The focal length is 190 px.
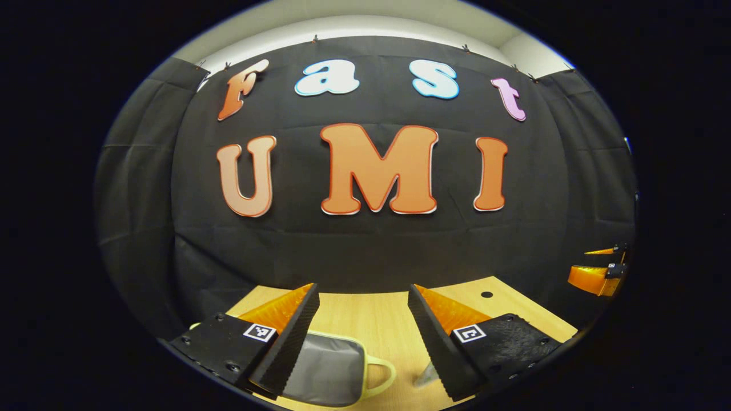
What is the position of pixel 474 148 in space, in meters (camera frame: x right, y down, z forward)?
(0.392, -0.242, 0.532)

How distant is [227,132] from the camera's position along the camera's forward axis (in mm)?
506

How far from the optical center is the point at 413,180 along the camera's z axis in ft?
1.83

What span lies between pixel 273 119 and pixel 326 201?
0.39 m

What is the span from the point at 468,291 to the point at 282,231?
0.79 metres

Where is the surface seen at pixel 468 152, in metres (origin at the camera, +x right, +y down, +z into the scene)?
(0.361, -0.223, 0.534)

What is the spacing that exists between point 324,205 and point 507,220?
2.423 ft

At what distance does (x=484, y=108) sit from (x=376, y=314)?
964mm

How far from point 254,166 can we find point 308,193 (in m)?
0.23

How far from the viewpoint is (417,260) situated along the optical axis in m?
0.64

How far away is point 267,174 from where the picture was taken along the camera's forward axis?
552 mm

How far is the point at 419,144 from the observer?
0.53m

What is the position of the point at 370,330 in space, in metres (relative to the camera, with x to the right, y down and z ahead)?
(0.020, 0.447, 0.465)

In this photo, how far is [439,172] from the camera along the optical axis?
54.9 cm

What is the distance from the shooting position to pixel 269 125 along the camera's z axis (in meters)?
0.51

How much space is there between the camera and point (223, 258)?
62.1 centimetres

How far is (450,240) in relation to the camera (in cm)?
61.2

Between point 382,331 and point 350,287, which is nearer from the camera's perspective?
point 382,331

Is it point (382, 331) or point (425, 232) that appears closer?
point (382, 331)

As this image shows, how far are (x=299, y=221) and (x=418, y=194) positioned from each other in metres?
0.41
